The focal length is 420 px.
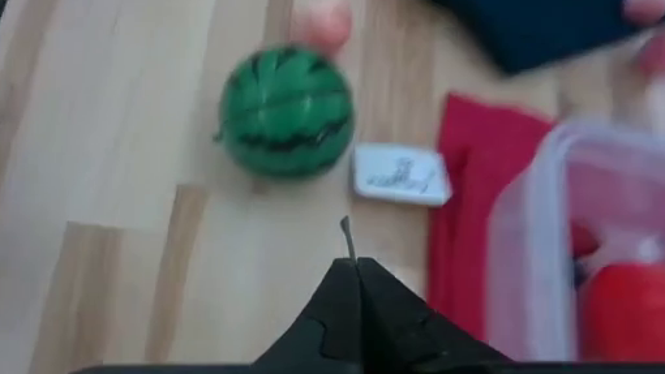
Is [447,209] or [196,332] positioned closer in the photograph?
[196,332]

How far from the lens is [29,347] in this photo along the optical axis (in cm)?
16.2

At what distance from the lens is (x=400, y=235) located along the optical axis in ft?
0.728

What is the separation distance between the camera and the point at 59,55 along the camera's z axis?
0.200 m

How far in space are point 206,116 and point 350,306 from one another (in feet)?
0.531

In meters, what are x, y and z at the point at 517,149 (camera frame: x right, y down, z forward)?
(0.106, -0.022, 0.248)

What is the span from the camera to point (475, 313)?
8.35 inches

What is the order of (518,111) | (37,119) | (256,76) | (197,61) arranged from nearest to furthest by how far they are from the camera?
(256,76)
(37,119)
(197,61)
(518,111)

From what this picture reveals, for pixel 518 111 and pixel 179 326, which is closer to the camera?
pixel 179 326

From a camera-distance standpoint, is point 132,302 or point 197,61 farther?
point 197,61

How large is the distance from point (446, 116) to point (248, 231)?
0.129 m

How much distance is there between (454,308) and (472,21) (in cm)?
17.3

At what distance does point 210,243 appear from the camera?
19.4 cm

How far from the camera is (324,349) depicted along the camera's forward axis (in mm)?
61

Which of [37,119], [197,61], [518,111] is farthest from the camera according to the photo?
[518,111]

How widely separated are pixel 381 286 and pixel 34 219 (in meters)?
0.166

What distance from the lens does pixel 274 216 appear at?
0.677ft

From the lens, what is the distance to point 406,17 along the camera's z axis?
0.266 meters

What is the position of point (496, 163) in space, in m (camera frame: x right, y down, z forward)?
(0.088, -0.013, 0.233)

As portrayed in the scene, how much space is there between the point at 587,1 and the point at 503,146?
0.485ft

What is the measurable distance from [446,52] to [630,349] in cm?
18.5

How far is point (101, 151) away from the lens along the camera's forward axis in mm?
193

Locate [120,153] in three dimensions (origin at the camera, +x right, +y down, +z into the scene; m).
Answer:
(-0.100, -0.016, 0.195)
